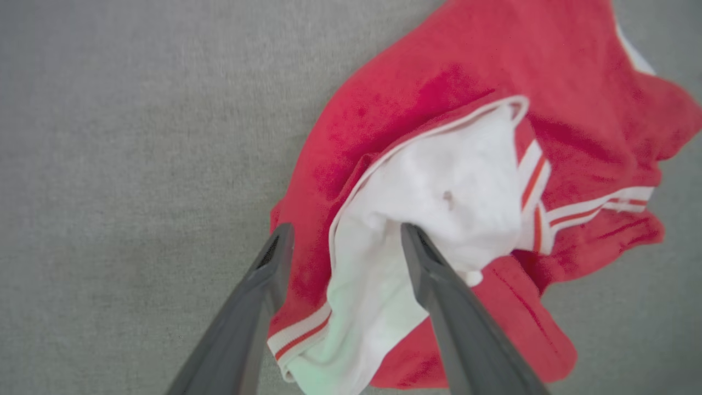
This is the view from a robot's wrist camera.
how far is the spot at pixel (598, 277) from the spot at pixel (190, 26) in real life
I need it in centimetres. Number only.
Answer: 33
Kindly provide the distance between the spot at pixel (165, 260) and the spot at pixel (621, 297). I need it in centimetres. Number only.
Answer: 31
Give the depth of the spot at pixel (514, 72) relative to the camera. I need it in centimetres. Number only.
Answer: 14
Guess how far the spot at pixel (105, 44) is from the lens. I need it in centimetres. Number only.
Answer: 17
